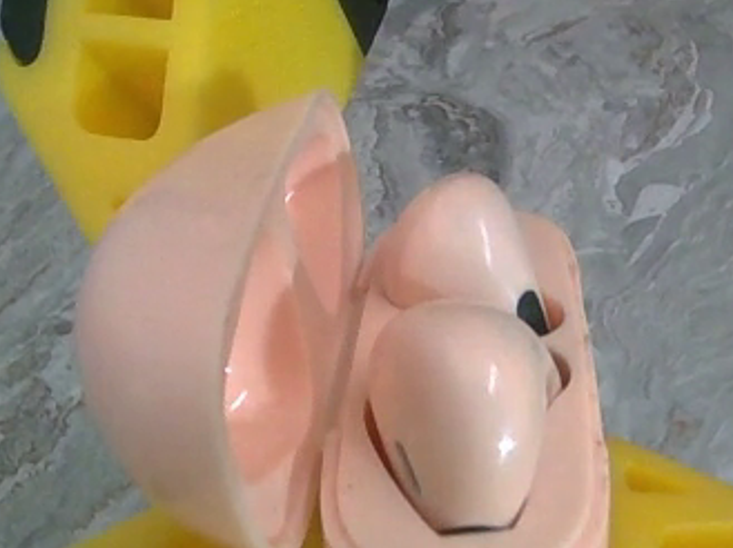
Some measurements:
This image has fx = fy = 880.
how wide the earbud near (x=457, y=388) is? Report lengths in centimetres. Around 1.2 centimetres
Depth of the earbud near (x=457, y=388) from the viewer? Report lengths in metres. Around 0.057 metres
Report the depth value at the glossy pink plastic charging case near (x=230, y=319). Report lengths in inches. Around 2.2 inches
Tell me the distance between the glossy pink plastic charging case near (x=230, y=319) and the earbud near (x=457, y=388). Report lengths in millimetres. Around 15 millimetres
